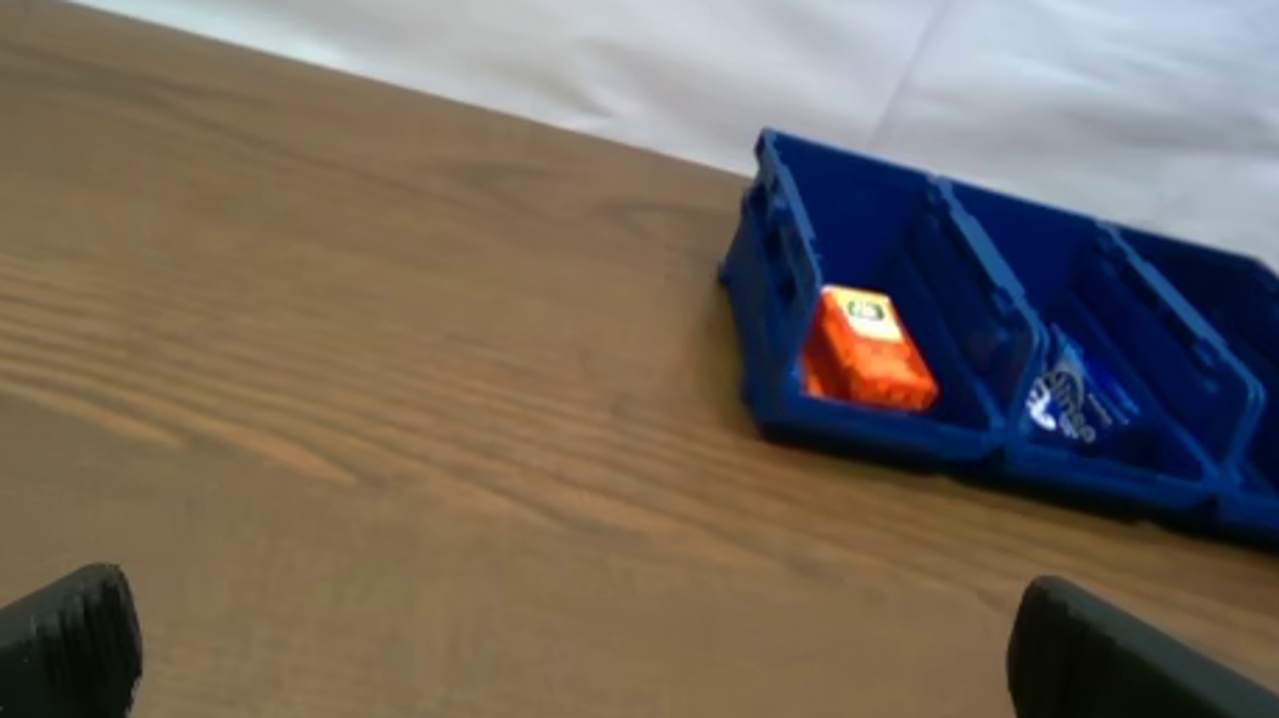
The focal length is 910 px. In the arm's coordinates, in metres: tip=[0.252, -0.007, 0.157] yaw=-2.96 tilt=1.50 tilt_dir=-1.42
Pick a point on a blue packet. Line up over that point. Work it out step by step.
Blue packet: pixel (1082, 403)
Going straight down, the gripper lands: below the image
Error right in the image ≈ 0.266 m
Error up in the image ≈ 0.281 m
Image right, in the arm's axes = (cos(yaw), sin(yaw)) = (cos(-2.96), sin(-2.96)) = (-0.984, -0.181)
Image up, in the arm's axes = (-sin(yaw), cos(yaw)) = (0.181, -0.984)
Move = error right * image right + error up * image up = 0.266 * (-0.984, -0.181) + 0.281 * (0.181, -0.984) = (-0.211, -0.325) m
New position = tip + move = (0.252, -0.007) + (-0.211, -0.325) = (0.041, -0.332) m
Distance to move = sqrt((-0.211)^2 + (-0.325)^2) = 0.387 m
Lined up already (within 0.02 m)? 0.387 >= 0.02, so no
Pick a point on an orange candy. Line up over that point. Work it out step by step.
Orange candy: pixel (864, 361)
Going straight down, the gripper lands: below the image
Error right in the image ≈ 0.149 m
Error up in the image ≈ 0.257 m
Image right, in the arm's axes = (cos(yaw), sin(yaw)) = (cos(-2.96), sin(-2.96)) = (-0.984, -0.181)
Image up, in the arm's axes = (-sin(yaw), cos(yaw)) = (0.181, -0.984)
Move = error right * image right + error up * image up = 0.149 * (-0.984, -0.181) + 0.257 * (0.181, -0.984) = (-0.100, -0.280) m
New position = tip + move = (0.252, -0.007) + (-0.100, -0.280) = (0.152, -0.287) m
Distance to move = sqrt((-0.100)^2 + (-0.280)^2) = 0.297 m
Lined up already (within 0.02 m)? 0.297 >= 0.02, so no
